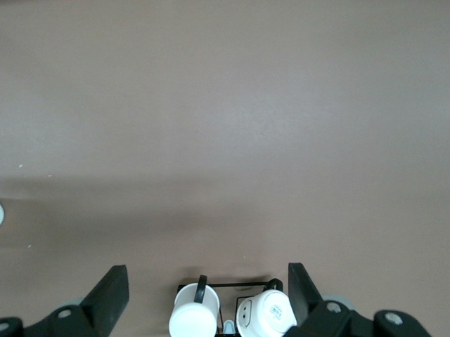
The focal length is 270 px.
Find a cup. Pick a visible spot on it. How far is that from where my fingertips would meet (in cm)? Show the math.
Where the fingertips would meet: pixel (208, 268), depth ≈ 16.4 cm
Cup: pixel (197, 305), depth ≈ 49.2 cm
Forward = object depth - fingertip depth = 49.2 - 16.4 = 32.8 cm
Right of the fingertips ≈ -4.2 cm
Down from the fingertips ≈ 18.7 cm
Straight-line distance = √(forward² + right² + down²) = √(32.8² + (-4.2)² + 18.7²) = 38.0 cm
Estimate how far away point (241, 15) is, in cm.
57.7
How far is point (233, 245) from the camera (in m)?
0.63
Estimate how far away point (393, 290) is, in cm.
64.6
